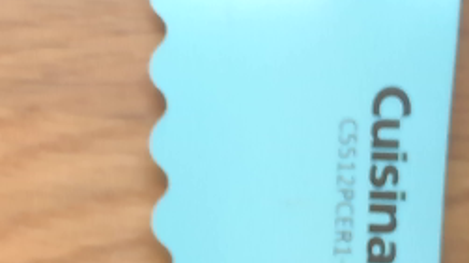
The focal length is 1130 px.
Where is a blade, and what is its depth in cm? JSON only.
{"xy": [301, 159], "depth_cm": 13.9}
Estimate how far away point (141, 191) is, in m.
0.149
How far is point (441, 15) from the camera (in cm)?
14.2
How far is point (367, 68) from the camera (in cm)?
13.9
